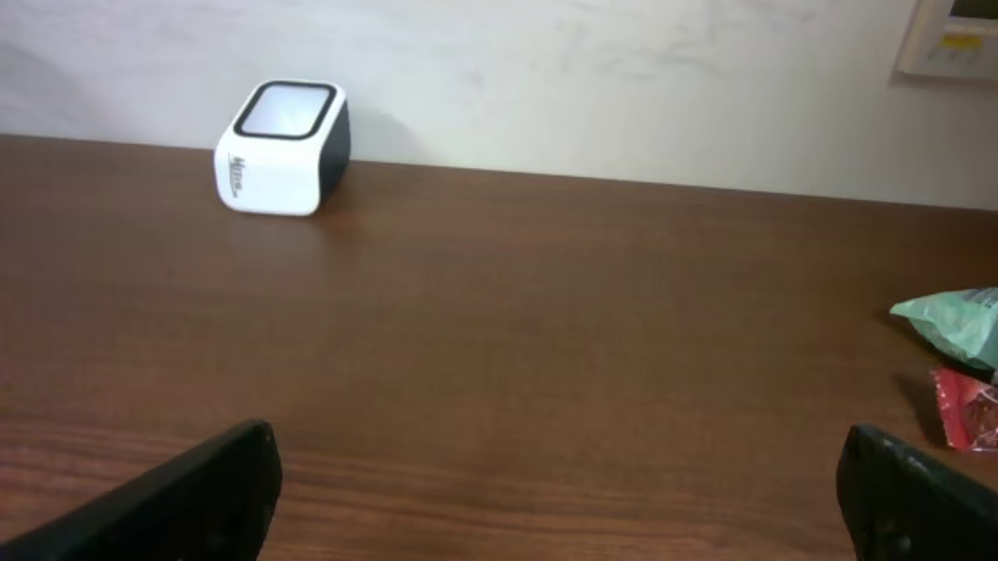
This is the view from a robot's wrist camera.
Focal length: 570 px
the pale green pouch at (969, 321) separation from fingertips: 15.9 in
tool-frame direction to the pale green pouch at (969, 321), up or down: down
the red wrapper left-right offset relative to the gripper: 9.7 in to the right
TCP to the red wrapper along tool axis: 7.0 in
